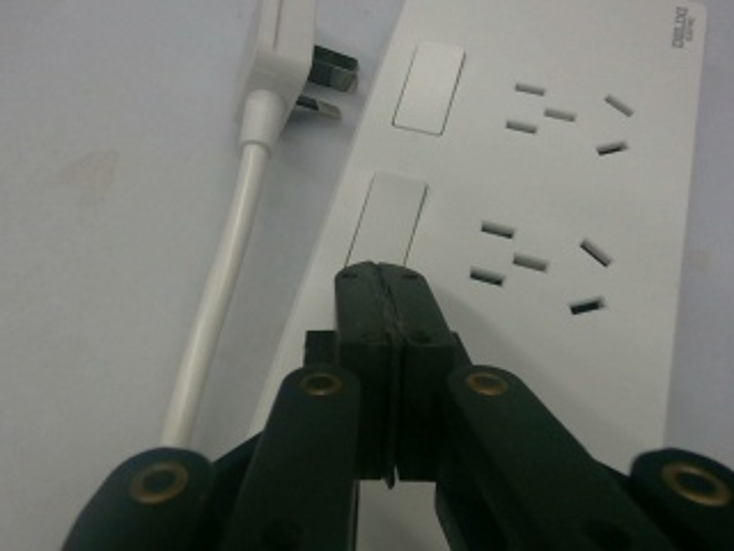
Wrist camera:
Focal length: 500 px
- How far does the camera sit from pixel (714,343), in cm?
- Depth: 14.0 cm.
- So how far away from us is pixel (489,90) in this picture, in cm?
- Depth: 13.9 cm.
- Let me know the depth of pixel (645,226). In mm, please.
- Around 125 mm.
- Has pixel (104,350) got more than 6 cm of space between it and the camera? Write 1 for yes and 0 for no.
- 1
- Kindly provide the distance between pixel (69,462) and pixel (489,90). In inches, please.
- Just about 6.1 in.
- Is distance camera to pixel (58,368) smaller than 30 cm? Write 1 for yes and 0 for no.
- 1
